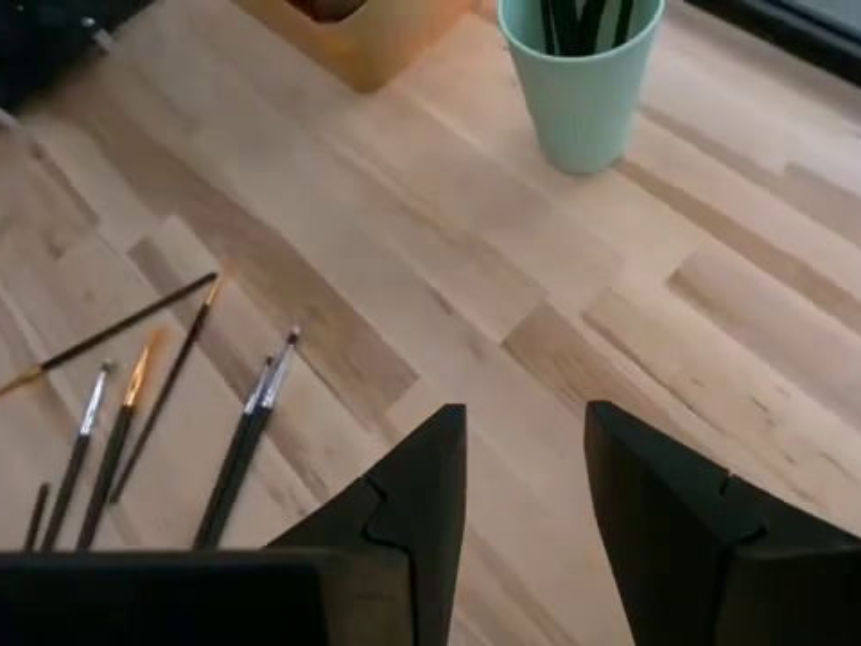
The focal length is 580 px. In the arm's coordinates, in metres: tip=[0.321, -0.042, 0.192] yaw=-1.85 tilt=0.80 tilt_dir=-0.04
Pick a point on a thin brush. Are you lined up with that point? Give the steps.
Thin brush: pixel (40, 368)
Going straight down, the gripper lands at: (594, 519)
Error right in the picture ≈ -0.357 m
Error up in the picture ≈ 0.097 m
Picture right, in the arm's axes = (cos(yaw), sin(yaw)) = (cos(-1.85), sin(-1.85)) = (-0.276, -0.961)
Picture up, in the arm's axes = (-sin(yaw), cos(yaw)) = (0.961, -0.276)
Move = error right · picture right + error up · picture up = -0.357 · (-0.276, -0.961) + 0.097 · (0.961, -0.276) = (0.192, 0.316) m
New position = tip + move = (0.321, -0.042) + (0.192, 0.316) = (0.513, 0.274) m
Length of the move = √(0.192² + 0.316²) = 0.370 m
Lined up (within 0.02 m)? 0.370 ≥ 0.02, so no
